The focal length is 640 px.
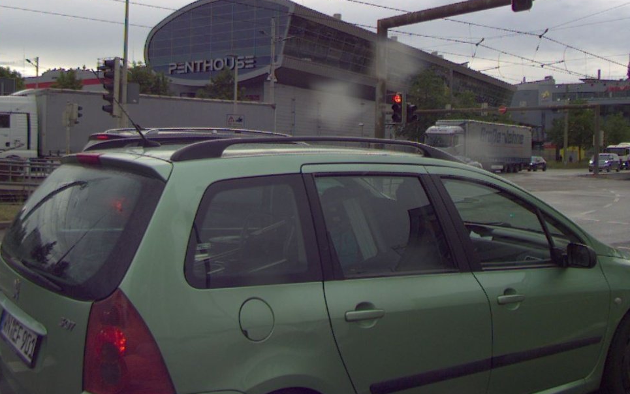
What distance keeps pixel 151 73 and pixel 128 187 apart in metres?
64.4

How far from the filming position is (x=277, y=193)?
3030 millimetres

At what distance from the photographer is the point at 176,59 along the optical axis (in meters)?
73.1

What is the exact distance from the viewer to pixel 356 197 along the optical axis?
3060mm

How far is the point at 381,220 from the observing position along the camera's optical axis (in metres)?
3.05

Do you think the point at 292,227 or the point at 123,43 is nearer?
the point at 292,227

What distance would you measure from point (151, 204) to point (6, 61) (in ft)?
244

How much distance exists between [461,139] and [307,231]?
51.0m

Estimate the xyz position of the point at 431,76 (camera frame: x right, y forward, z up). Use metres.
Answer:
(12.21, 70.06, 12.31)

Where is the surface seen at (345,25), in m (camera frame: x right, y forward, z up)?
(3.44, 75.78, 19.30)

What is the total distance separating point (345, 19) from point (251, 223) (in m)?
75.7

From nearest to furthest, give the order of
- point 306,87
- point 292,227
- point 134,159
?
1. point 134,159
2. point 292,227
3. point 306,87

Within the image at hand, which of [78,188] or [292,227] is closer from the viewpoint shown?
[78,188]

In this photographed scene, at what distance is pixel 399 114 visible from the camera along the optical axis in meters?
19.5

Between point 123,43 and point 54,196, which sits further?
point 123,43

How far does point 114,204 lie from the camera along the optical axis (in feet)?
6.96

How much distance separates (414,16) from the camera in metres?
18.8

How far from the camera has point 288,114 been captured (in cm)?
7649

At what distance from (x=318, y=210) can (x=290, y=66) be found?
67.7m

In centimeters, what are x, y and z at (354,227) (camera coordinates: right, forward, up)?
(18, 314, -14)

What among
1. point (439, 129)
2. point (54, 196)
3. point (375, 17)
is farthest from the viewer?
point (439, 129)

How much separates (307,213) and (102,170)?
1161 millimetres

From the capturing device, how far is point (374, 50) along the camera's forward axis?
19.9 m
